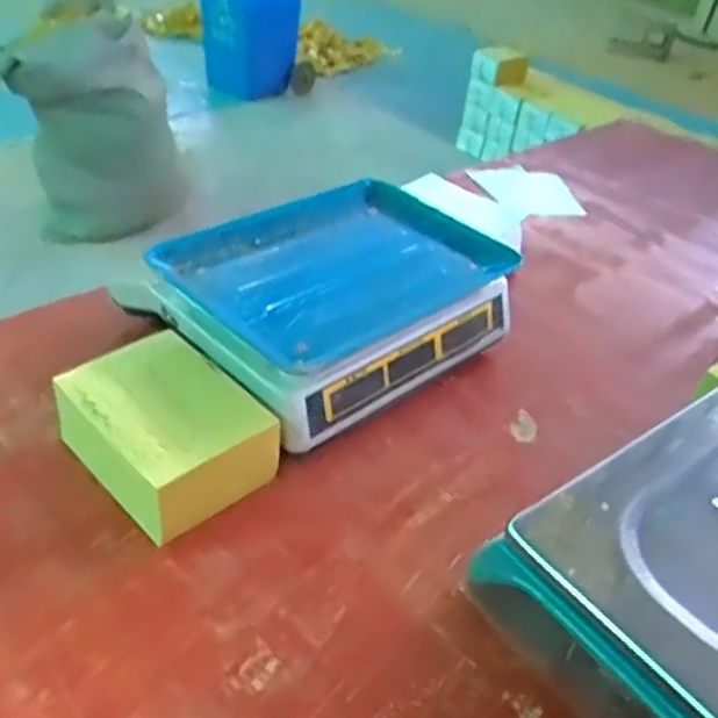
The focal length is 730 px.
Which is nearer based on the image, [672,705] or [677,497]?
[672,705]

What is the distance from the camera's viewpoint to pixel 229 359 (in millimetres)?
644

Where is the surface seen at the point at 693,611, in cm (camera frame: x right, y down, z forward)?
(20.7, 15.6, 45.5)

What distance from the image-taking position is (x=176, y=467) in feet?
1.815

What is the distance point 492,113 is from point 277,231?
2.200 metres

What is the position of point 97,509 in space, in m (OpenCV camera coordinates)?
(-0.214, 0.123, 0.600)

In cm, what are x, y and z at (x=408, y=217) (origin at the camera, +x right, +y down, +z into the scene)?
(5.5, -15.8, 82.2)

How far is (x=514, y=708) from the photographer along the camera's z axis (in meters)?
0.507

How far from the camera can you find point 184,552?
576 mm

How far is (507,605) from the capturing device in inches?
20.68

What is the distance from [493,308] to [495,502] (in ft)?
0.741

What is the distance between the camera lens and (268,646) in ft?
1.713

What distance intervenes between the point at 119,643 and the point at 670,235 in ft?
3.351

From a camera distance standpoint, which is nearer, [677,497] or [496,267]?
[677,497]

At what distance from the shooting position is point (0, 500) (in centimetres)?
60.3

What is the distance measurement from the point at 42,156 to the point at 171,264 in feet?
5.942

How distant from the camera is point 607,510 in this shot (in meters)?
0.514

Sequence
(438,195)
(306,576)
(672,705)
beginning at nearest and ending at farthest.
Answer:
(672,705) < (306,576) < (438,195)

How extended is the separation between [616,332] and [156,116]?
1.769 m

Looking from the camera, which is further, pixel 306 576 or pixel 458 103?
pixel 458 103

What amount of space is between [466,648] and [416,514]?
0.125 m

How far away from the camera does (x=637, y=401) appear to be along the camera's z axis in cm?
79.0

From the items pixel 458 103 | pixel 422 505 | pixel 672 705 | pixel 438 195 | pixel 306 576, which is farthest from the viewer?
pixel 458 103
